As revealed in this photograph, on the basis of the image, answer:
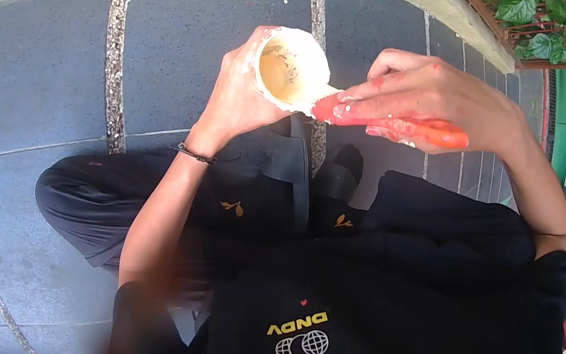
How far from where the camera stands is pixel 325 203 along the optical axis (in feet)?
1.932

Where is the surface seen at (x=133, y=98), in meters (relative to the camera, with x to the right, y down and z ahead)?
(-0.272, -0.135, 0.427)

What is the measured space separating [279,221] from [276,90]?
0.868 feet

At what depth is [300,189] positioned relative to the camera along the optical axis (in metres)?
0.514

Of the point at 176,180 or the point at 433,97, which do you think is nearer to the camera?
the point at 433,97

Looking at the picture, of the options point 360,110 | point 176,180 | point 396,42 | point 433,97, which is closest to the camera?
point 433,97

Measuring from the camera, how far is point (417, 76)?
0.587 ft

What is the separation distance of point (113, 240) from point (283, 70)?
1.138ft

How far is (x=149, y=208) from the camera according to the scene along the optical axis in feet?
1.016

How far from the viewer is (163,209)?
0.303 meters

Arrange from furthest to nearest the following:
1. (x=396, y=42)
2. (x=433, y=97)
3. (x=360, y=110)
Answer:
(x=396, y=42)
(x=360, y=110)
(x=433, y=97)

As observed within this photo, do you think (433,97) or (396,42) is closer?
(433,97)

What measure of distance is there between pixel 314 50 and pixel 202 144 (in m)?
0.169

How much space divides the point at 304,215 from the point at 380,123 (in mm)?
342

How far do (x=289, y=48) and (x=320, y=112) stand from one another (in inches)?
4.29

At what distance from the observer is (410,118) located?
7.30 inches

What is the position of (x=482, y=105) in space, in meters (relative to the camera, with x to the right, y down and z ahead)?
(0.152, -0.052, 0.164)

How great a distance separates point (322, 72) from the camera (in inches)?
11.77

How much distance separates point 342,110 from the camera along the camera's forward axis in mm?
217

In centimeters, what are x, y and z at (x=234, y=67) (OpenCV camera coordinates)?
(-5.2, -11.4, 26.9)

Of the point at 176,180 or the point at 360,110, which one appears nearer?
the point at 360,110

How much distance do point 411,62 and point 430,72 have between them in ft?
0.101

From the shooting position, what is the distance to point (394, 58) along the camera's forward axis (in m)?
0.200
